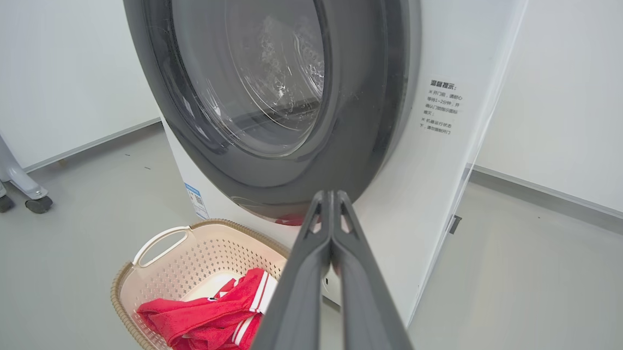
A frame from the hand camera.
Prompt: Depth of the basket at (134, 283) from the viewer, in cm? Answer in a sentence.
Response: The basket at (134, 283) has a depth from the camera of 43.7 cm.

Prompt: Tell me how far into the scene point (550, 17) sits, measured from the camera. I need it in cm. Answer in a sentence.
Response: Seen from the camera, point (550, 17) lies at a depth of 57.1 cm.

Prompt: What distance is point (239, 326) from the camera at, in cm? Answer in a sentence.
Response: The camera sees point (239, 326) at a depth of 41.6 cm.

